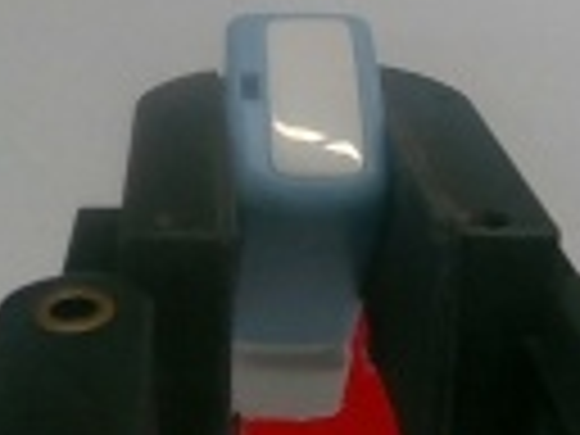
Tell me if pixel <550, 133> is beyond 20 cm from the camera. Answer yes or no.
Yes

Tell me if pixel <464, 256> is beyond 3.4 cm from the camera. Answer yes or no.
Yes

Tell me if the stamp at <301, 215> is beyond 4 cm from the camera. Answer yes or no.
Yes

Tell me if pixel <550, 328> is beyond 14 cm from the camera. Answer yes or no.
No

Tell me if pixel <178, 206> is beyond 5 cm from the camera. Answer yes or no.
Yes

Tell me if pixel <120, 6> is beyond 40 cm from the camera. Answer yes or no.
No

